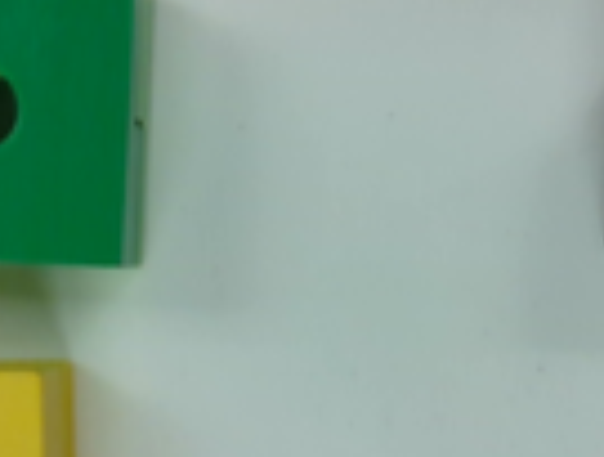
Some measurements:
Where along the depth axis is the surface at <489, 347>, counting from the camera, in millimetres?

300

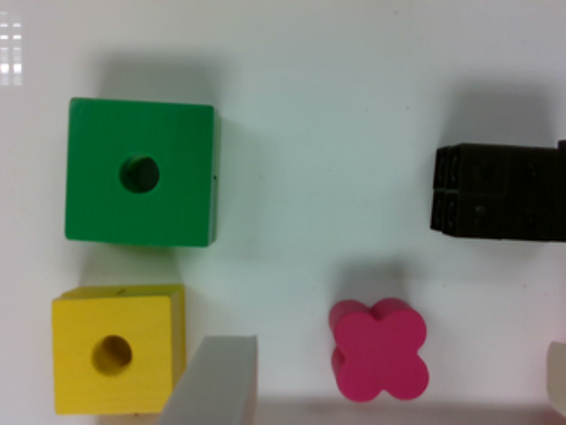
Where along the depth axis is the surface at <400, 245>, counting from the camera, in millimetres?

260

